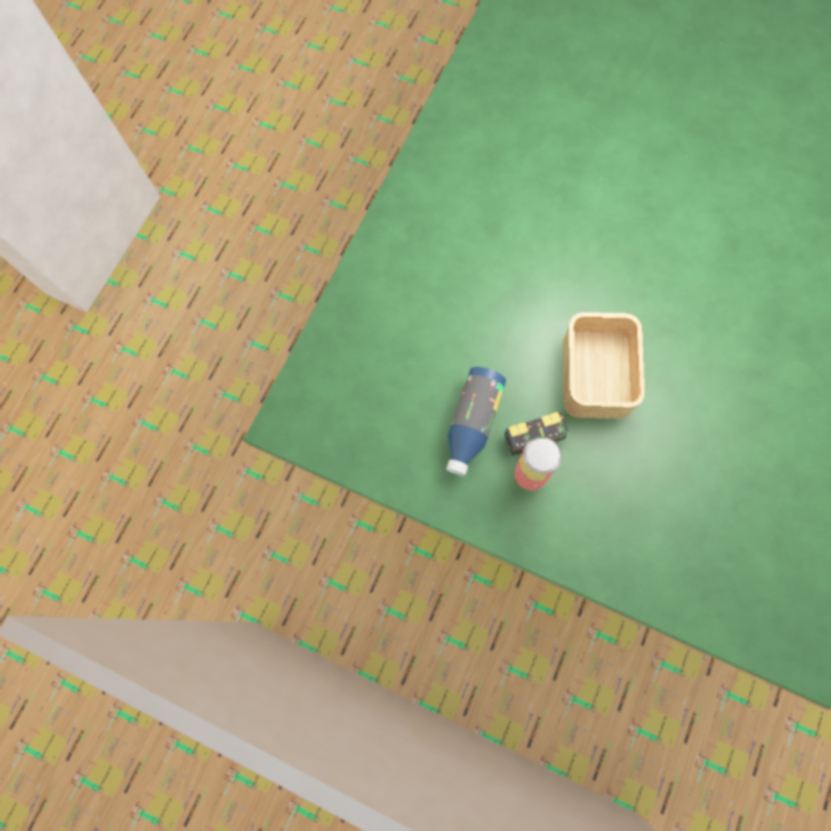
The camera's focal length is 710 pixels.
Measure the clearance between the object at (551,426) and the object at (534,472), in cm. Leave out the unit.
1.0
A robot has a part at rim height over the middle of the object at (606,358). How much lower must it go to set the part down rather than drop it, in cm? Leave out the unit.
6.2
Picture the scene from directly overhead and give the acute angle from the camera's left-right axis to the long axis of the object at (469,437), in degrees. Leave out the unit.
71
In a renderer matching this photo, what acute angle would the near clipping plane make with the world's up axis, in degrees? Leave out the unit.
73
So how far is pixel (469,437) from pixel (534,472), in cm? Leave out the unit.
12.9
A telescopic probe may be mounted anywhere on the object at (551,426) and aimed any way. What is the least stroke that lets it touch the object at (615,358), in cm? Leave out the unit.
1.9
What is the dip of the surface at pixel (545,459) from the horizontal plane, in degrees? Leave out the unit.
0
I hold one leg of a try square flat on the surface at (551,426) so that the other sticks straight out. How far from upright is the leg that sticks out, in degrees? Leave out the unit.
0
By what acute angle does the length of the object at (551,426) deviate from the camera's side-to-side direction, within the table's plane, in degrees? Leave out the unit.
17
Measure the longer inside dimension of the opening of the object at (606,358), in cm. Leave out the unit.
14.2
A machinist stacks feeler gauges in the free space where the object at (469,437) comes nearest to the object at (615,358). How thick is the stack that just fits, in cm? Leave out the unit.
9.5
